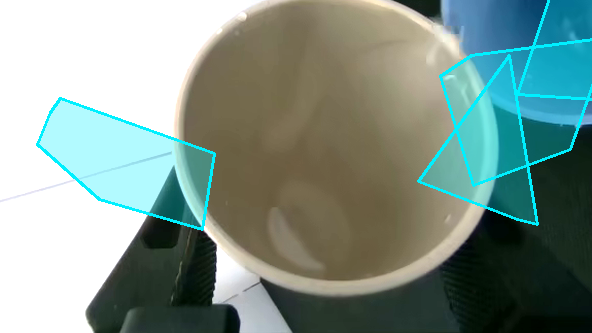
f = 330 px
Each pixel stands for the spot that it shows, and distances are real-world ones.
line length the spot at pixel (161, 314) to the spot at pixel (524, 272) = 8 centimetres
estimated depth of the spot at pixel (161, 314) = 6 centimetres
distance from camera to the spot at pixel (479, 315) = 8 centimetres
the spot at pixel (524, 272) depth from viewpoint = 7 centimetres
